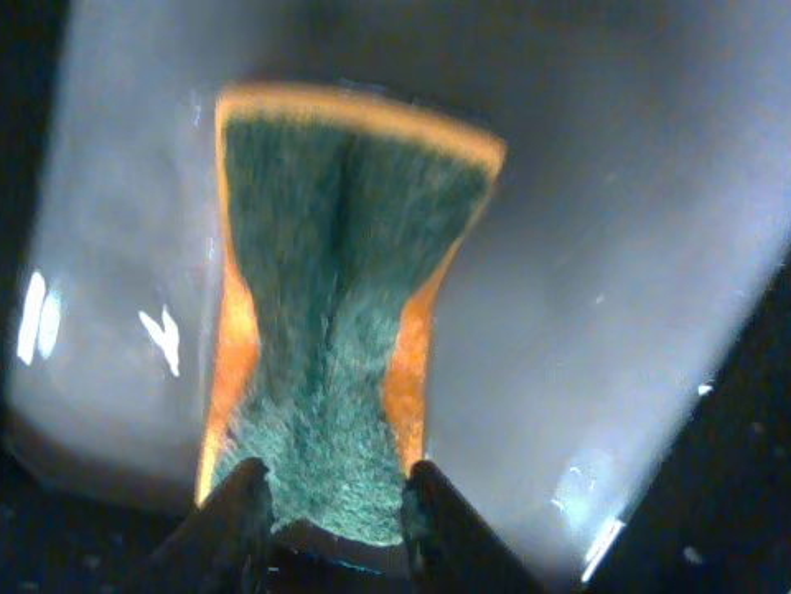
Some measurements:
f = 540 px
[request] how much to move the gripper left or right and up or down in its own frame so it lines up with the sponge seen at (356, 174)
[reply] right: 0.2 in, then up: 1.8 in
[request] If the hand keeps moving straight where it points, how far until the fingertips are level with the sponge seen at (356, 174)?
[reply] roughly 1.7 in
